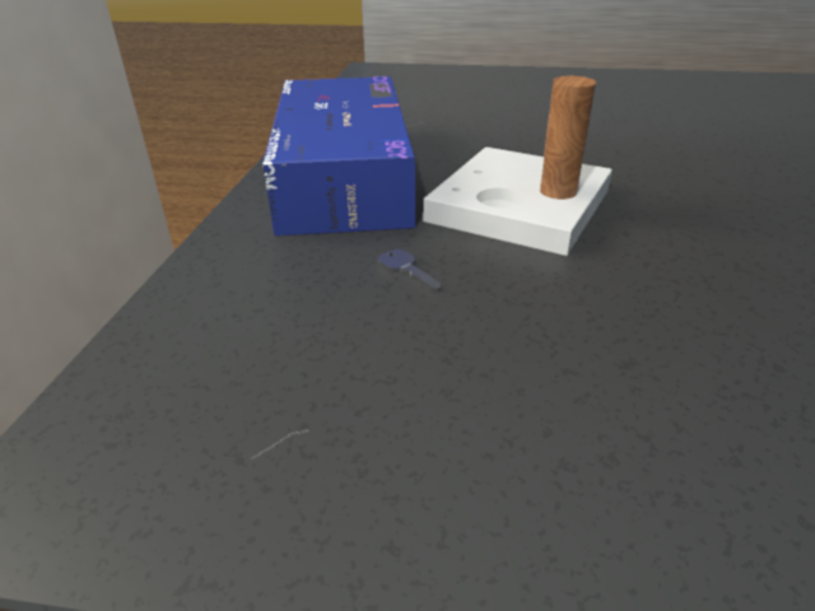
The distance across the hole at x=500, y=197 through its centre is 0.029 meters.
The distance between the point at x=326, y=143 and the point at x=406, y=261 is 0.093 meters.
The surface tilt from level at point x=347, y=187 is 90°.
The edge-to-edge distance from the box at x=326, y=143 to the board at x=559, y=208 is 0.007 meters.
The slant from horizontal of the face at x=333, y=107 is 0°.
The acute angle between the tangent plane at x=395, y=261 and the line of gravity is 88°.
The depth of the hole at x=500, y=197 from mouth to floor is 0.008 meters.
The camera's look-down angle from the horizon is 35°.
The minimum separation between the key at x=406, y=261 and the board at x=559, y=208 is 0.043 meters.
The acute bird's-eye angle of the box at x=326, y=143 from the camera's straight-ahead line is 5°.
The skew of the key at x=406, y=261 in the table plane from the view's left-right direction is 52°.
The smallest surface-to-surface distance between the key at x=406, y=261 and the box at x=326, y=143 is 0.030 meters.
